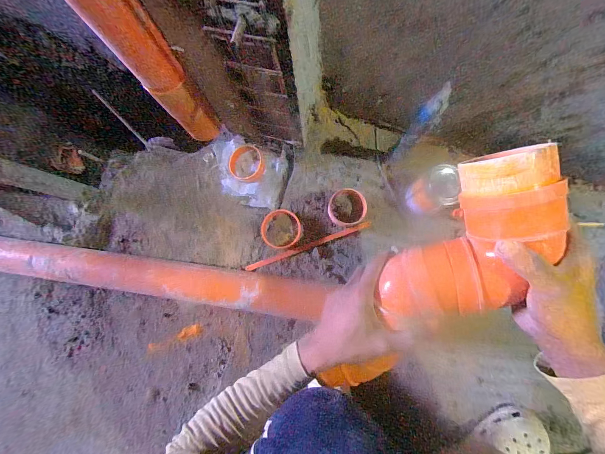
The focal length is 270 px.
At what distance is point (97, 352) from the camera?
26.35 inches

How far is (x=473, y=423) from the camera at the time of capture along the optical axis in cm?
55.2

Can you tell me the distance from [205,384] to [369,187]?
60.3 cm

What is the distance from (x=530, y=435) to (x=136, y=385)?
2.758 feet

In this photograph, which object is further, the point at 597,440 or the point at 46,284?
the point at 46,284

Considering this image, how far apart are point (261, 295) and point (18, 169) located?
54.0cm

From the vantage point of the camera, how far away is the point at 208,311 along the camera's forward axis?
0.659m

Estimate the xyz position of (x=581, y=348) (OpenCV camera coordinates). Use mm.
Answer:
(261, 114, 254)

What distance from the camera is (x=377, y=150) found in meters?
0.656

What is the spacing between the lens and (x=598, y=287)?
0.592 meters

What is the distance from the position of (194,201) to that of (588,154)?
0.834 m

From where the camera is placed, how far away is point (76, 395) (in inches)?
25.74

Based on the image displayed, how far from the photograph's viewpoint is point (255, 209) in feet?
2.197

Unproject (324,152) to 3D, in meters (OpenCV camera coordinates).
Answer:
(0.053, -0.181, 0.662)

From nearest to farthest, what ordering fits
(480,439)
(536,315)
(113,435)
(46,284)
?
(536,315)
(480,439)
(113,435)
(46,284)

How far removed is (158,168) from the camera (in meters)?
0.739

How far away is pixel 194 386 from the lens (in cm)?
64.0

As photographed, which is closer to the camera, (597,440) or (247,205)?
(597,440)

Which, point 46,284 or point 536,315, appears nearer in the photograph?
point 536,315

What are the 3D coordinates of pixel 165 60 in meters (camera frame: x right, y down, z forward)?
(-0.214, -0.260, 0.426)

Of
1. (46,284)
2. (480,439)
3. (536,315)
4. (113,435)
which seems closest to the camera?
(536,315)

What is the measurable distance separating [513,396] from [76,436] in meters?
1.003

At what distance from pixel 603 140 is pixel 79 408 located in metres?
1.233
